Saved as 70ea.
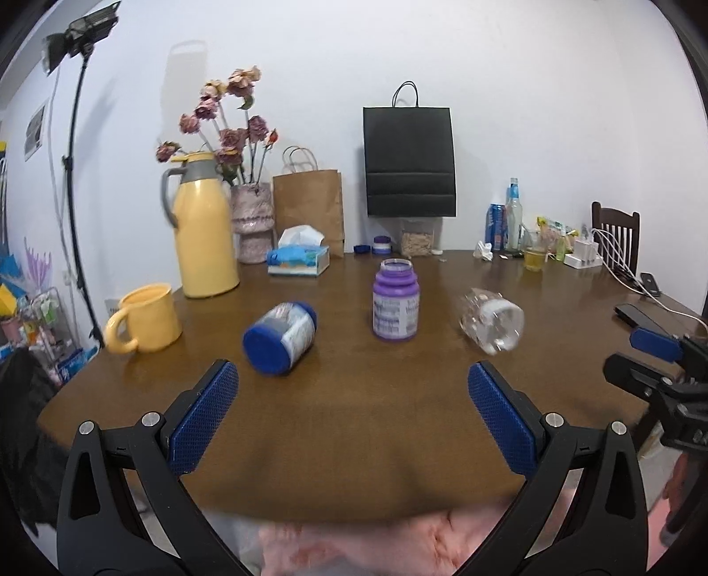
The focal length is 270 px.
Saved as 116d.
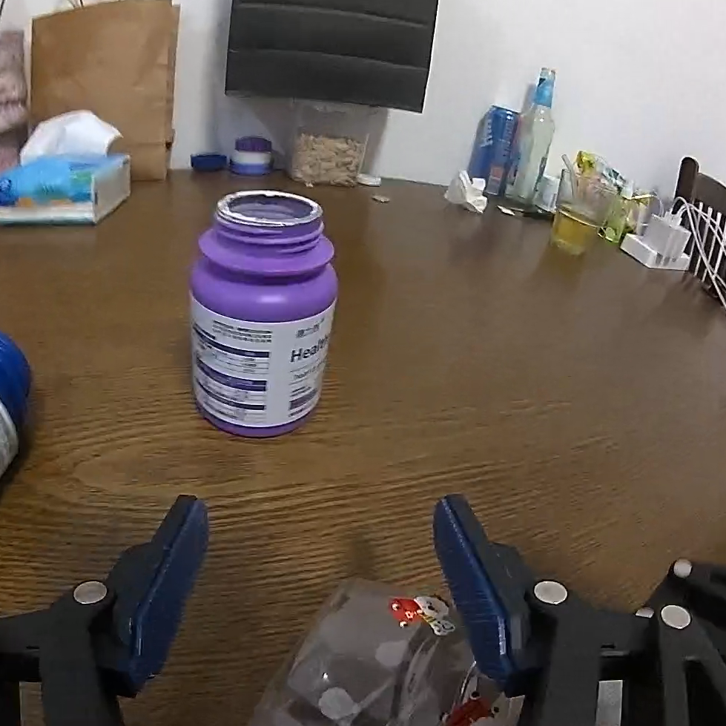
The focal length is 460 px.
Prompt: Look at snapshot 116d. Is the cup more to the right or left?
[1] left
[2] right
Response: [2]

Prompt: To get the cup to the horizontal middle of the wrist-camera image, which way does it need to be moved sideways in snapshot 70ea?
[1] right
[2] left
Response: [1]

